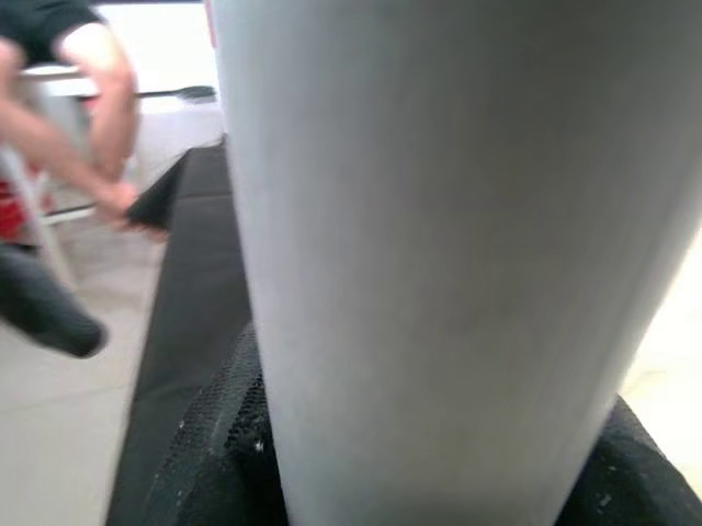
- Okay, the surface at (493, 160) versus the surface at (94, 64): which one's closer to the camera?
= surface at (493, 160)
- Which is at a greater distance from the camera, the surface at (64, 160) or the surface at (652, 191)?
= surface at (64, 160)
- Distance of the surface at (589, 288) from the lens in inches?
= 1.8
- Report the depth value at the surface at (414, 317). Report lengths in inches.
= 1.8
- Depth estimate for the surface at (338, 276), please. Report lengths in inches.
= 1.8
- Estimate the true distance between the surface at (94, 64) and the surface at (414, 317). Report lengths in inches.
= 44.6
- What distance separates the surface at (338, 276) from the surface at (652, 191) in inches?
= 1.2
